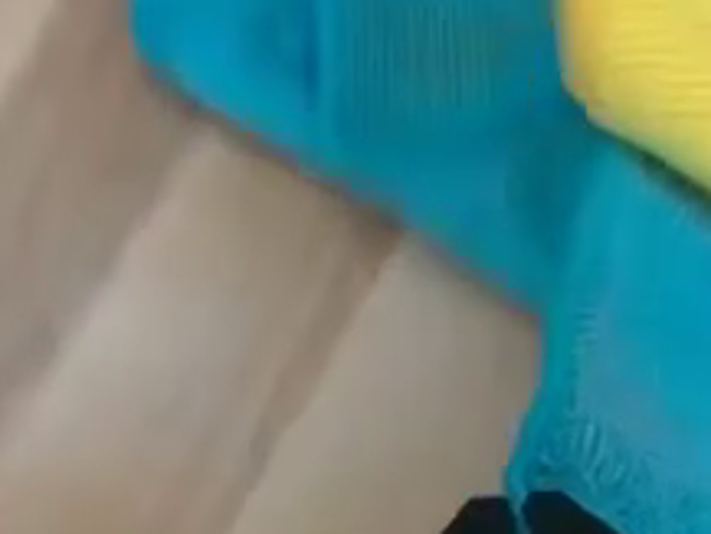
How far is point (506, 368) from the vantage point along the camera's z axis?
0.641ft

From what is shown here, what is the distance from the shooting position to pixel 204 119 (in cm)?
20.7

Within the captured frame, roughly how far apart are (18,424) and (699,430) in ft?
0.396

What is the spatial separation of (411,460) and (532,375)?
0.027 metres

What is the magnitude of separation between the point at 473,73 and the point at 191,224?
0.194 feet

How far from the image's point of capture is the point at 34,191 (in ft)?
0.667

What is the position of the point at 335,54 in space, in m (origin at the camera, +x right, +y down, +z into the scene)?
(-0.003, -0.038, 0.198)

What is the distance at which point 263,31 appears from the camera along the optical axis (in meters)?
0.202

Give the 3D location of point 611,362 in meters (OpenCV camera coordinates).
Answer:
(0.044, 0.016, 0.178)

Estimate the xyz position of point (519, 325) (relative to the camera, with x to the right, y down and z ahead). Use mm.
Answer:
(31, 11, 197)

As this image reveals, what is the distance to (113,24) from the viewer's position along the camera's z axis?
211 mm

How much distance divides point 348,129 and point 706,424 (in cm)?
8.2

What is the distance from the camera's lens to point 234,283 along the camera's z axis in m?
0.199

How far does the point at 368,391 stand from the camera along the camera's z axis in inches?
7.66

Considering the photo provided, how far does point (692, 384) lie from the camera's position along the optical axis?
178mm

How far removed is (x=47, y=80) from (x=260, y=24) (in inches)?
1.67

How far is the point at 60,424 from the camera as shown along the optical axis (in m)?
0.193

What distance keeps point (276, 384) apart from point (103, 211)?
0.046m
